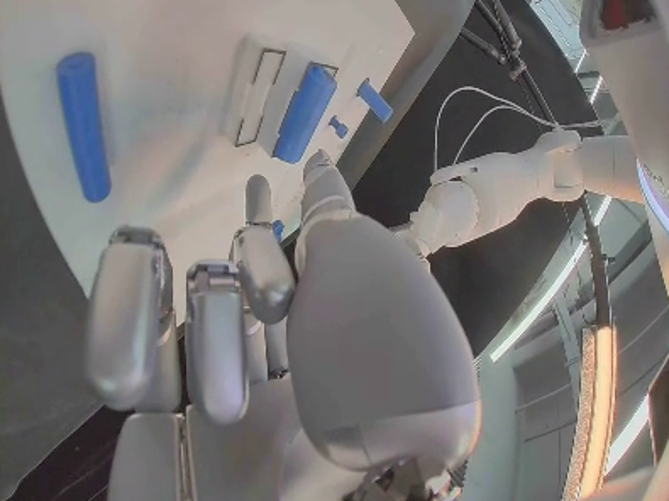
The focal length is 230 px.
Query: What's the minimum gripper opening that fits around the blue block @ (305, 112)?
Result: 0.025 meters
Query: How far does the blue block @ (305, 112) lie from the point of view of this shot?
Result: 0.152 meters
